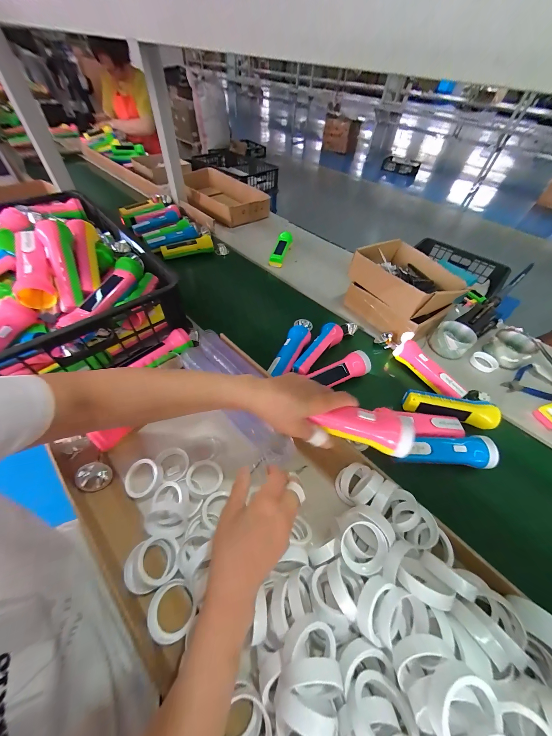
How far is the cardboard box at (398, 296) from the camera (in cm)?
63.8
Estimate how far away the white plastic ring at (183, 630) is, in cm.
28.8
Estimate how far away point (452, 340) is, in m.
0.575
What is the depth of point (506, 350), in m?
0.565
